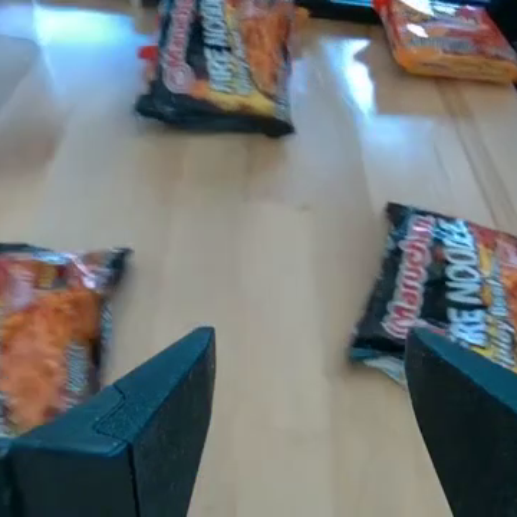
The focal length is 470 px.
How far sideways must you move the gripper to be aligned with the orange Spicy Chicken packet located at (x=448, y=42)? In centimetres, please. Format: JSON Positive means right.

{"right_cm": 16.7}

What distance along the pointing axis separates the jaws from the orange Spicy Chicken packet located at (x=448, y=42)? In centimetres, please. Format: JSON

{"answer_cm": 40.0}

